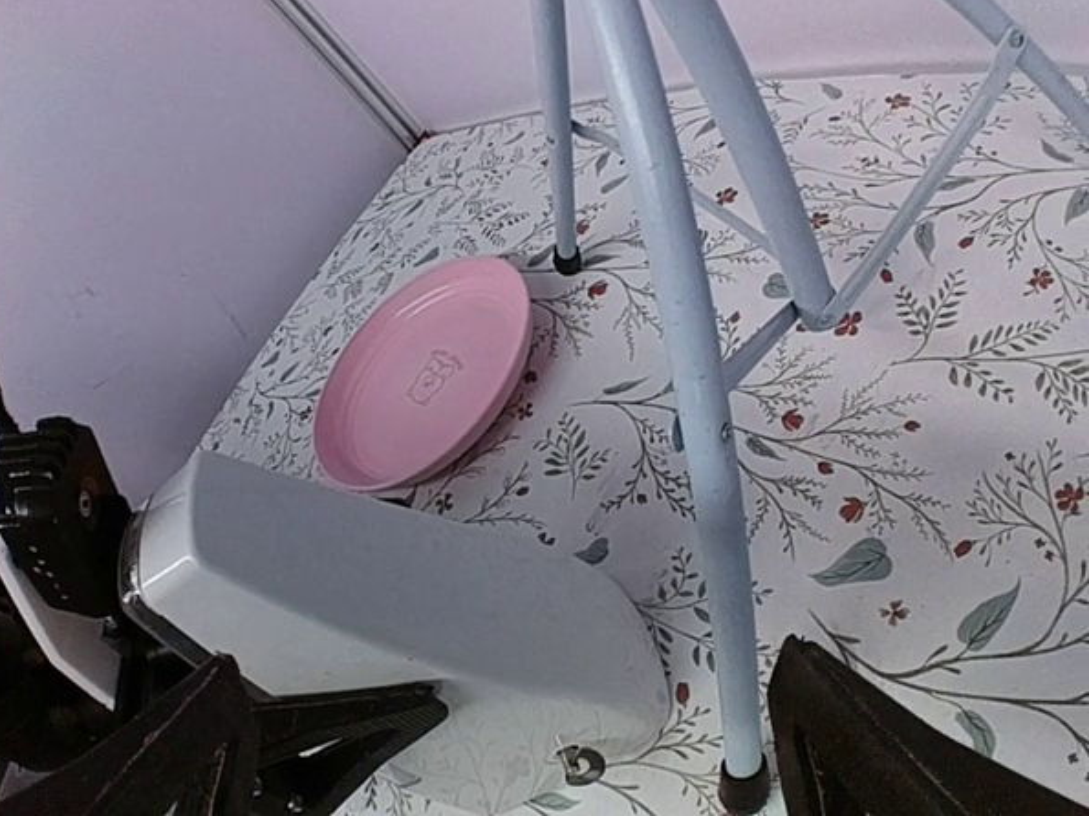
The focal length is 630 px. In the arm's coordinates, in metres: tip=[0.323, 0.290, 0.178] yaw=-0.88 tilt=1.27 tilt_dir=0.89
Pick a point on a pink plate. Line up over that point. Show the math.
Pink plate: pixel (427, 372)
Where the gripper would land: (730, 754)
Offset right in the picture ≈ -0.173 m
Offset up in the picture ≈ 0.293 m
Picture right, in the arm's axes = (cos(yaw), sin(yaw)) = (cos(-0.88), sin(-0.88)) = (0.637, -0.771)
Picture up, in the arm's axes = (-sin(yaw), cos(yaw)) = (0.771, 0.637)
Move = offset right × picture right + offset up × picture up = -0.173 × (0.637, -0.771) + 0.293 × (0.771, 0.637) = (0.116, 0.320) m
Goal = tip + move = (0.323, 0.290) + (0.116, 0.320) = (0.439, 0.610) m
Distance to move = √(0.116² + 0.320²) = 0.340 m
Already lined up (within 0.02 m)? 0.340 ≥ 0.02, so no
